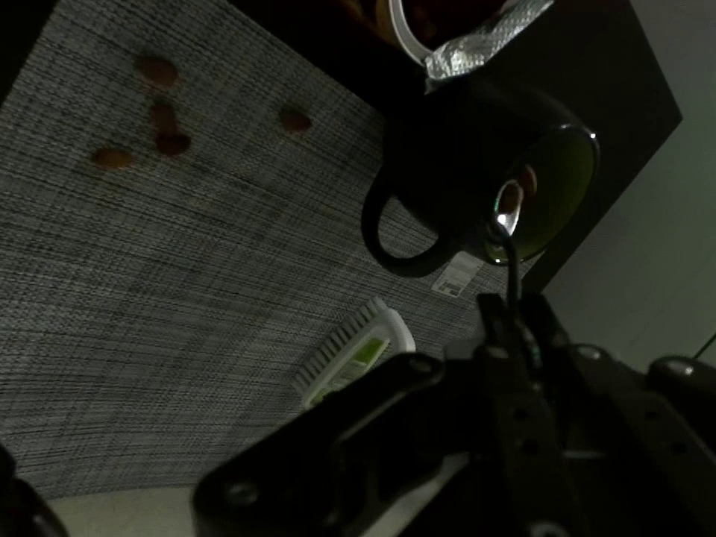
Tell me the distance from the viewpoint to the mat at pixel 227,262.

342mm.

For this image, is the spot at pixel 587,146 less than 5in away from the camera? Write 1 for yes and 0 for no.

0

